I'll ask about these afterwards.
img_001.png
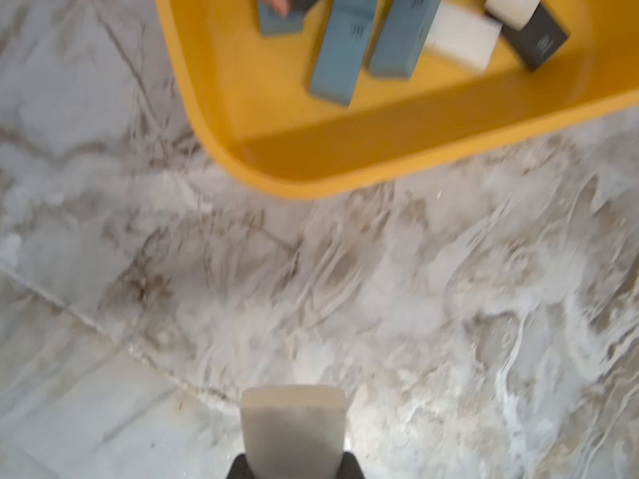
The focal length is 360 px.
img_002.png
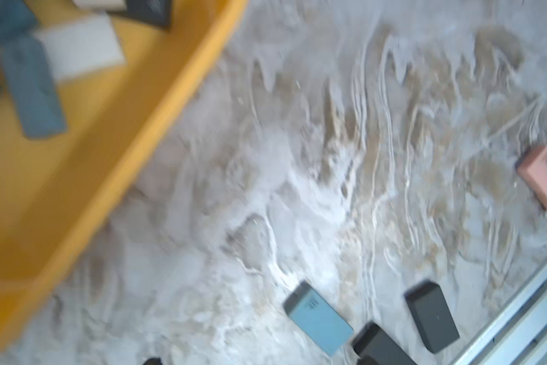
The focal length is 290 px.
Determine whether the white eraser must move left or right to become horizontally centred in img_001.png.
left
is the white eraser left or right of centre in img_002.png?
left
